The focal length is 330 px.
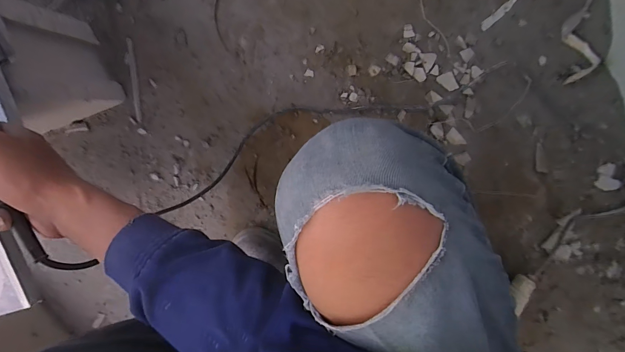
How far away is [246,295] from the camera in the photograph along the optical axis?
0.269m

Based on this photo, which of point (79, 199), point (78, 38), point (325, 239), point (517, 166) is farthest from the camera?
point (517, 166)

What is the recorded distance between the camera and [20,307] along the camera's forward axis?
1.363 ft

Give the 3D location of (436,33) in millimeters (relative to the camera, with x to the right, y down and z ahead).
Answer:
(217, -250, 579)

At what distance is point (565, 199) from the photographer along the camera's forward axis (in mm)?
612

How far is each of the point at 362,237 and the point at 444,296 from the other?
0.211 feet

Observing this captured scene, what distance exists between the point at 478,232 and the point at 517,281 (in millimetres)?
489

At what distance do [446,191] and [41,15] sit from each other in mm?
610

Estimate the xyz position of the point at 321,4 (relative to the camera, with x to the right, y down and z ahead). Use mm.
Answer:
(16, -297, 569)

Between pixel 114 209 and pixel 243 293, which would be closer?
pixel 243 293

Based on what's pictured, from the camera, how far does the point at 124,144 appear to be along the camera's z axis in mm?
636

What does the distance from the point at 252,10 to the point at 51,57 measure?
0.325 meters

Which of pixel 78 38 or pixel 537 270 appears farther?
pixel 537 270

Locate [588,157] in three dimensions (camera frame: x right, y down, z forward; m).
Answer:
(0.490, -0.033, 0.585)

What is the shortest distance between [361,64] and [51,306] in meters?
0.814

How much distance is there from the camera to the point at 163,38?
59.3 cm

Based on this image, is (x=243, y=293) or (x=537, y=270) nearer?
(x=243, y=293)

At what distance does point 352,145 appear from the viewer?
0.203 m

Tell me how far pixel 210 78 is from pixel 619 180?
755 mm

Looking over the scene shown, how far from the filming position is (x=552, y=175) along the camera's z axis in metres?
0.606

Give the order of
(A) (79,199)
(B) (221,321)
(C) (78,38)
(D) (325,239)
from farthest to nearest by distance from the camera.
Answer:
(C) (78,38) → (A) (79,199) → (B) (221,321) → (D) (325,239)

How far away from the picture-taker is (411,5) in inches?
22.26

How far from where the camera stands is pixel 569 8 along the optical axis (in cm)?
55.3
